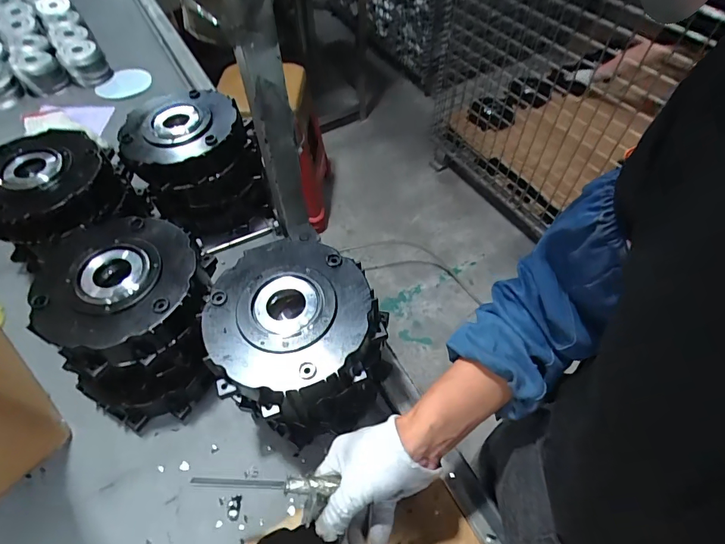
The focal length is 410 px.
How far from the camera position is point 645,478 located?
0.199m

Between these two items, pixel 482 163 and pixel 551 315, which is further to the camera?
pixel 482 163

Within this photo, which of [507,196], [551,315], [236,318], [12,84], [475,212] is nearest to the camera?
[551,315]

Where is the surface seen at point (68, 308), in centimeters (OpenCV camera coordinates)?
(-29.9, 3.7, 41.9)

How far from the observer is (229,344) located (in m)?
0.393

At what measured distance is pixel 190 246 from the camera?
0.471 m

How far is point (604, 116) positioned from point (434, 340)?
2.728 feet

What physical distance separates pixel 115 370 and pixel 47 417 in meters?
0.101

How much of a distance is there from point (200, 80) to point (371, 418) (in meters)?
0.779

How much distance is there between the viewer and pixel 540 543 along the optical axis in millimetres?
334

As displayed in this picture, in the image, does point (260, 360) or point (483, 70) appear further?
point (483, 70)

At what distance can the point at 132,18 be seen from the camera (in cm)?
107.2

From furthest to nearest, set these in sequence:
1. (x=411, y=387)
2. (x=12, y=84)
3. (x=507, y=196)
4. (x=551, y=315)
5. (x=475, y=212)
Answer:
(x=475, y=212) > (x=507, y=196) > (x=12, y=84) > (x=411, y=387) > (x=551, y=315)

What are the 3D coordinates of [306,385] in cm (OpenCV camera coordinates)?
(-5.1, 10.3, 37.0)

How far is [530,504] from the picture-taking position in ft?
1.190

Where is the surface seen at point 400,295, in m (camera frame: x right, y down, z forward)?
(0.142, 0.088, 1.541)

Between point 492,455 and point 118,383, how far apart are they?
16.71 inches

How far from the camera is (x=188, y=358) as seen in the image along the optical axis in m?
0.474

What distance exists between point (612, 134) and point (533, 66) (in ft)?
2.372

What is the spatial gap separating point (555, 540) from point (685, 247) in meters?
0.259

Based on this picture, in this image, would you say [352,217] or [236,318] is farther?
[352,217]

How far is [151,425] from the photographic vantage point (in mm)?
493

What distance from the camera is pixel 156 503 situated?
17.62 inches
